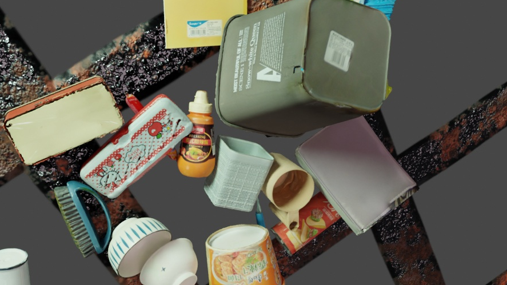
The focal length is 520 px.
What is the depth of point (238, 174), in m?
0.907
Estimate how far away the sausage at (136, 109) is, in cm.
90.4
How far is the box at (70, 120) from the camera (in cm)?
82.3
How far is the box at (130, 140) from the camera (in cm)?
87.8
